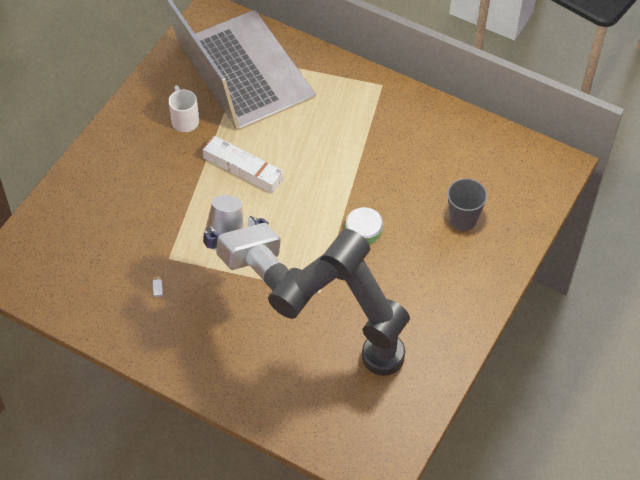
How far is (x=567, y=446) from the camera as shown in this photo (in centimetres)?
355.4

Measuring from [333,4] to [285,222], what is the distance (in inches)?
24.46

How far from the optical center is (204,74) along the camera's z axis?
326.6 cm

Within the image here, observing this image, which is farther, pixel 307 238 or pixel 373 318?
pixel 307 238

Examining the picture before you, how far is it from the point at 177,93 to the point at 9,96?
3.831ft

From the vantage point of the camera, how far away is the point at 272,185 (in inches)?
122.86

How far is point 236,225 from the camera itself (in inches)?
112.34

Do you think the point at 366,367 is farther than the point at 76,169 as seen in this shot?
No

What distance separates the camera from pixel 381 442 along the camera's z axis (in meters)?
2.798

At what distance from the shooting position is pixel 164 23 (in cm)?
437.4

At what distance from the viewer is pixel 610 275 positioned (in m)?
3.850

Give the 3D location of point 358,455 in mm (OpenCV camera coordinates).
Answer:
(79, 443, 2782)

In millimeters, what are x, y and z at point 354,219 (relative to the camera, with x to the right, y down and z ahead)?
(78, -46, 3066)

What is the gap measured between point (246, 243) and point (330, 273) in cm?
21.4

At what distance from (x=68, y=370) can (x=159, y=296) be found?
78.8 centimetres

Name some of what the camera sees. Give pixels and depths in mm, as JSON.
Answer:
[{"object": "box", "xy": [243, 164], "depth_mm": 3147}, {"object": "laptop", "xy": [243, 66], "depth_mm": 3345}]

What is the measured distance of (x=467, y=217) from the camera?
119.32 inches

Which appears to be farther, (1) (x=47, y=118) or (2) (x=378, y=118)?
(1) (x=47, y=118)
